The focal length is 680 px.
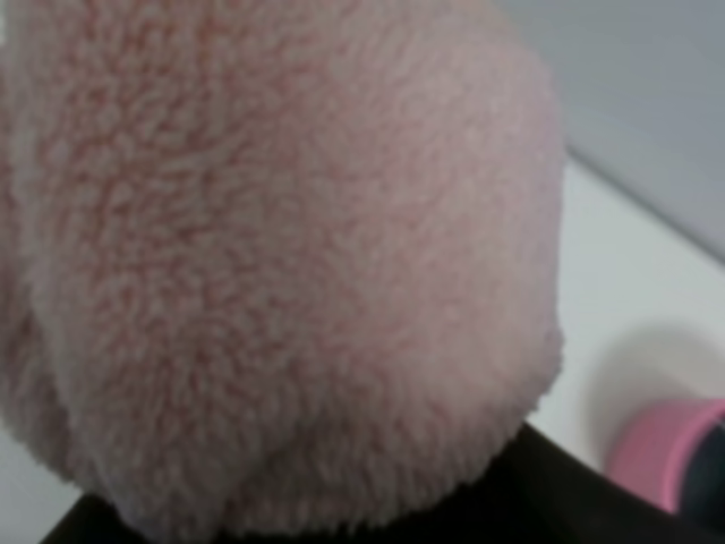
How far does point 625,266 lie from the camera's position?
320 mm

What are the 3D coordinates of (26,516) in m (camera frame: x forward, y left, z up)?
(0.286, 0.138, -0.099)

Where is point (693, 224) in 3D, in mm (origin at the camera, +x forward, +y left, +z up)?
(316, -153, 24)

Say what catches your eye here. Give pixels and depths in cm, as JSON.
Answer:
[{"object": "pot", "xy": [668, 459], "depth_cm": 29.9}]

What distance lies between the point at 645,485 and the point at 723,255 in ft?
0.36

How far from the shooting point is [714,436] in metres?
0.31

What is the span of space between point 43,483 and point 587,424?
238 mm

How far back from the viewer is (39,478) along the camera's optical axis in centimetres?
28.7

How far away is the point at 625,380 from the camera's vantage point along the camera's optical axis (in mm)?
317

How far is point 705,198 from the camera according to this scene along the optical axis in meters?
0.30

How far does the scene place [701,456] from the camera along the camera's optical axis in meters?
0.31

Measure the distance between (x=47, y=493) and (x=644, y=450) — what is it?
25.8cm

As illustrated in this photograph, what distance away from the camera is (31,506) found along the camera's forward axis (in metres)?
0.29

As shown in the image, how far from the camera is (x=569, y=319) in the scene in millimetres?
314

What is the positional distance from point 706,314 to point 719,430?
2.08 inches
